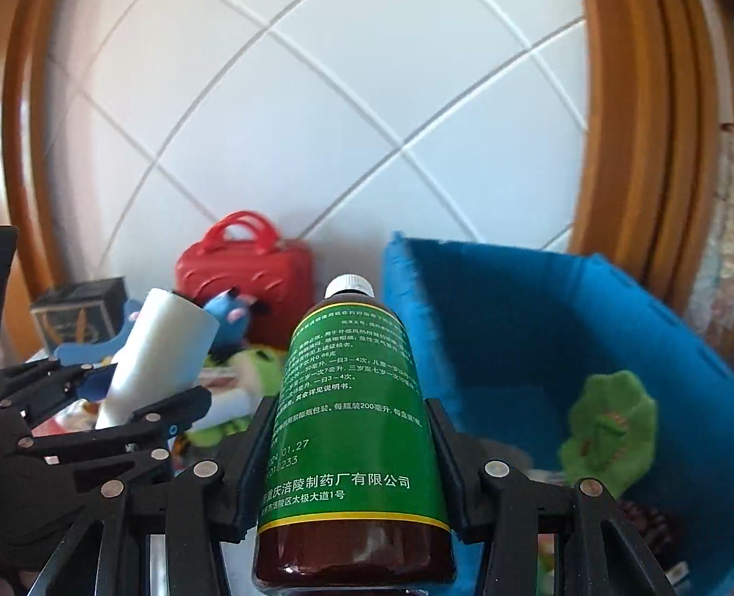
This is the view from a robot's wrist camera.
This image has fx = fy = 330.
> How far from the camera would you say the spot at [602, 125] is? I need it in mm. No need to be exact. Write numbers in words.
five hundred twenty-one millimetres
> please estimate depth for the brown medicine bottle
I need it in mm. No need to be exact. Write numbers in words.
eighty-four millimetres
